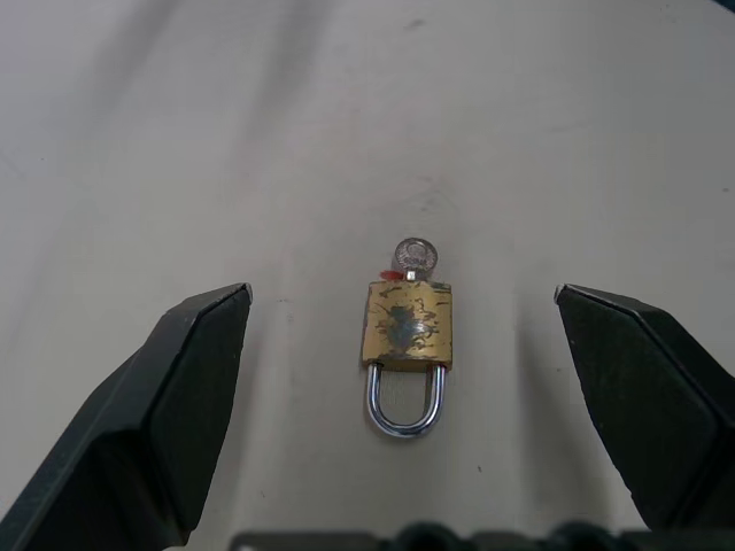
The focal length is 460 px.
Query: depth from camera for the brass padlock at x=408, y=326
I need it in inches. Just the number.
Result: 4.5
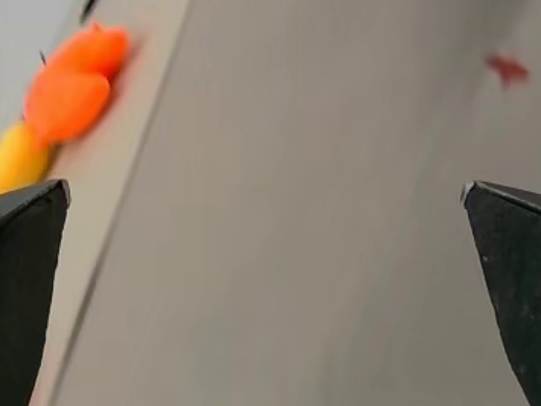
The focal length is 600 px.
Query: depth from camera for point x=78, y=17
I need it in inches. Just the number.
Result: 27.5
